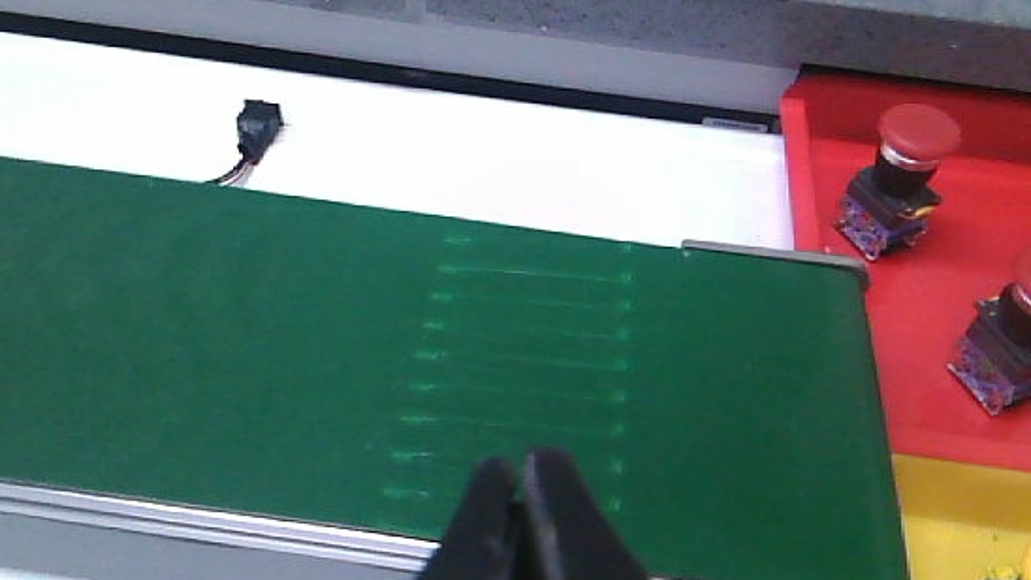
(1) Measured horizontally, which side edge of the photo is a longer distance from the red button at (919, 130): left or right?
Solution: left
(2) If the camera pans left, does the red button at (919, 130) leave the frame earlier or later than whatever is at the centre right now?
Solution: earlier
